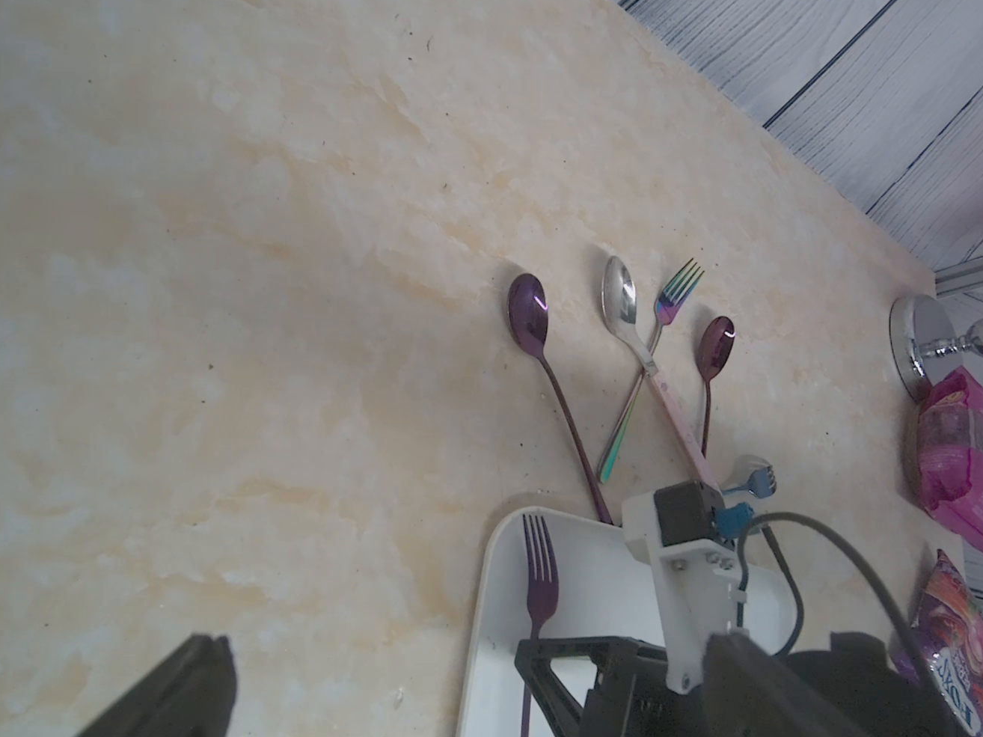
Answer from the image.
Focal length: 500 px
To be level with the silver spoon @ column 616, row 297, the gripper must still advance 31.6 cm.
Along the tool axis, the purple fork @ column 541, row 600 sits beyond the tool tip by 15.4 cm.
To grasp the purple fork @ column 541, row 600, the jaws have to slide right.
The fingertips would come level with the purple spoon @ column 527, row 291 after a forward move of 27.2 cm.
